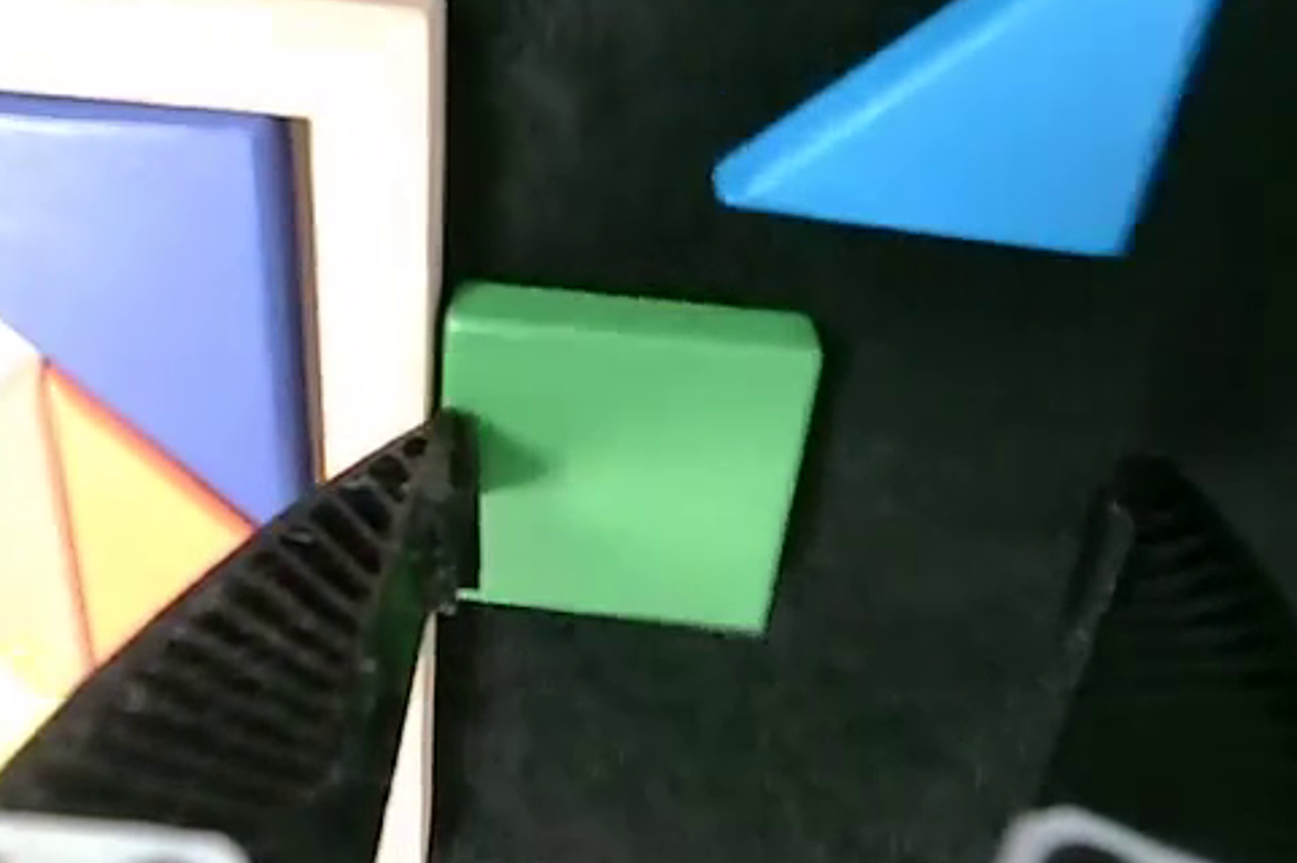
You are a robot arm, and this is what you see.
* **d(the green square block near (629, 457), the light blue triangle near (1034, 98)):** 5 cm
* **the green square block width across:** 3 cm
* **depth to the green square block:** 12 cm
